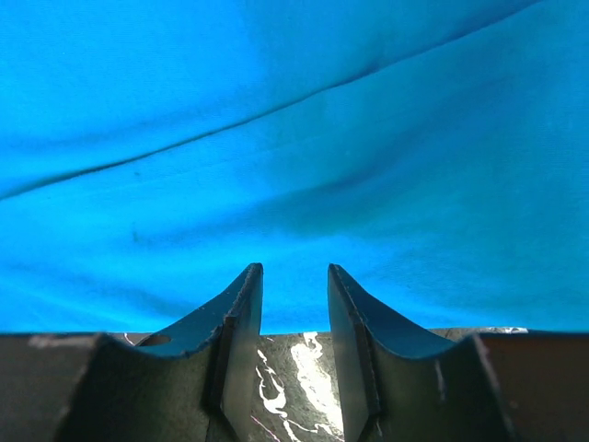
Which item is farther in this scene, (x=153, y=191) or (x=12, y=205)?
(x=12, y=205)

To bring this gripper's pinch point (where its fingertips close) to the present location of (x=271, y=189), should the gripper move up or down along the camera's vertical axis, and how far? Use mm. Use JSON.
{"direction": "up", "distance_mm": 35}

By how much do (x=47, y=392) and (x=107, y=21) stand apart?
17.0cm

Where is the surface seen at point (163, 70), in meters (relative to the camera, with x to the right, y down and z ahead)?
(-0.058, -0.067, 0.155)

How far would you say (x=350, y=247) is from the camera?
0.530 feet

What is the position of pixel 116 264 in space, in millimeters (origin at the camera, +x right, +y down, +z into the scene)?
(-109, 24, 215)

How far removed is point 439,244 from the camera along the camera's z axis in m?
0.147

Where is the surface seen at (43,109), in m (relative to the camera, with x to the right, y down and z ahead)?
(-0.132, -0.060, 0.184)

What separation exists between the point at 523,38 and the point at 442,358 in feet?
0.380

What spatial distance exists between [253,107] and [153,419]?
12.6 centimetres

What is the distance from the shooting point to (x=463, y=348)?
3.5cm

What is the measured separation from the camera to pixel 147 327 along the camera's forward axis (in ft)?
0.754

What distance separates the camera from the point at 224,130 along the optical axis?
0.157 meters

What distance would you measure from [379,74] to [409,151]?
0.030 m

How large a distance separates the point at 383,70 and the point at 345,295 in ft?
0.267

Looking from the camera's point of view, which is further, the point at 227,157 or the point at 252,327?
the point at 227,157

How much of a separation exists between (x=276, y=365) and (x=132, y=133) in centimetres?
16.1

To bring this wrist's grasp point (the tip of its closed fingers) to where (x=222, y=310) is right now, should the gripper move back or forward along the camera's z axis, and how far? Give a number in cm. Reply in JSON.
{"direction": "back", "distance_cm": 5.5}

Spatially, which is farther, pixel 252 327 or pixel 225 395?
pixel 252 327

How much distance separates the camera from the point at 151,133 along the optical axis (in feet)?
0.544

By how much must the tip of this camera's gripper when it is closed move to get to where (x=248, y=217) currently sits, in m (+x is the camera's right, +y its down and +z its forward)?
(-0.022, -0.023, 0.020)

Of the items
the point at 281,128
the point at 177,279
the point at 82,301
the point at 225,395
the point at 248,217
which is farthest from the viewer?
the point at 82,301

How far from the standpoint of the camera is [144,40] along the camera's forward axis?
151 mm

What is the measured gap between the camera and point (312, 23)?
0.129 metres

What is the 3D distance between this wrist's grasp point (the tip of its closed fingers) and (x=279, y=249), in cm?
2.9

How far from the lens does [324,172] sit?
0.484 ft

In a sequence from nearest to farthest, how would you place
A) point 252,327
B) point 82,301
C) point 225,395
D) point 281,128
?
point 225,395, point 252,327, point 281,128, point 82,301
